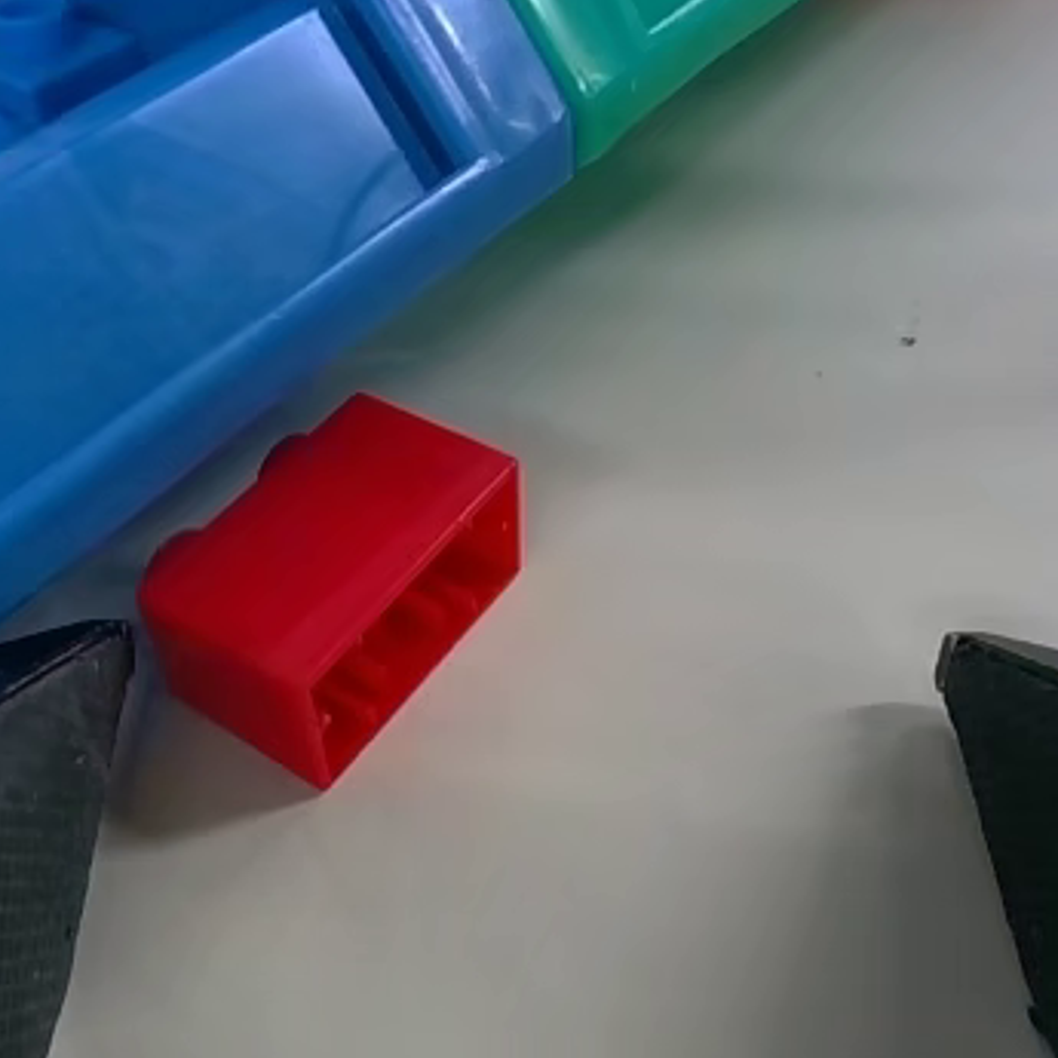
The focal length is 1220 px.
Measure longest side of the red block. Answer in a sentence.
It's about 3.5 cm long.
check: width of the red block < 4.8 cm? Yes or no?
yes
